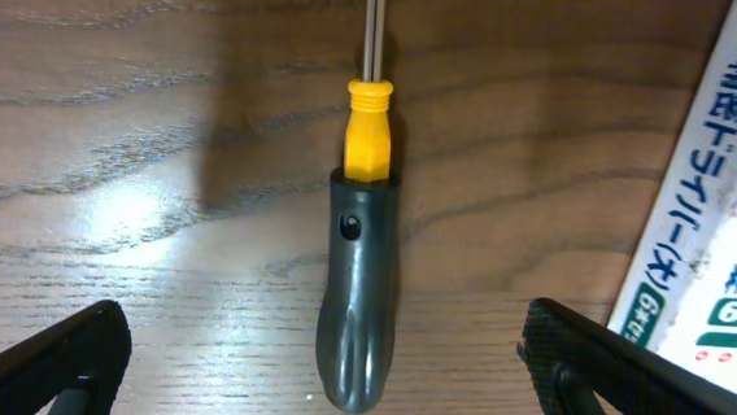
<question>sideways offset the screwdriver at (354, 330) vs gripper
No need to be exact. Reply in plain English.</question>
<answer>Seen from the wrist camera, the screwdriver is offset from the fingertips by 1 centimetre to the right.</answer>
